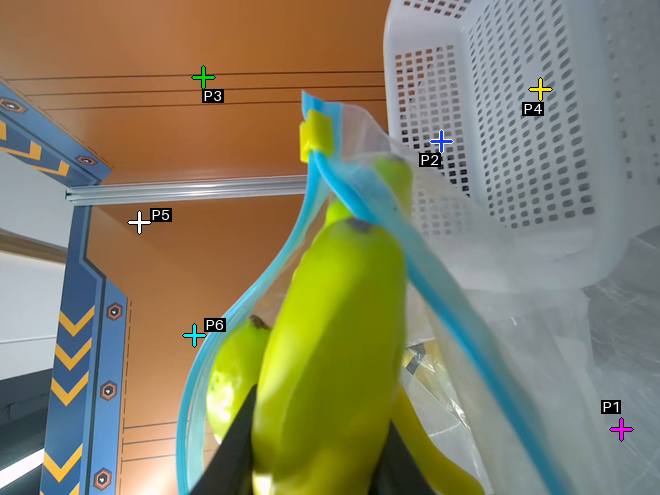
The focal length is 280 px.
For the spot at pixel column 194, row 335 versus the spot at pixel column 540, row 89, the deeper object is the spot at pixel column 194, row 335.
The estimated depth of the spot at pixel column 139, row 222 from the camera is 0.83 m.
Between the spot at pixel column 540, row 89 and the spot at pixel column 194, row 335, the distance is 0.88 m.
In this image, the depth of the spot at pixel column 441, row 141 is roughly 0.39 m.
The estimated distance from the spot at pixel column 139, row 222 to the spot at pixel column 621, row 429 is 1.04 m.
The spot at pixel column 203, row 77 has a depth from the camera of 0.49 m.
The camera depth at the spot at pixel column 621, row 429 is 0.24 m.
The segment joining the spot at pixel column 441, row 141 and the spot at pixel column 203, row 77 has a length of 0.43 m.
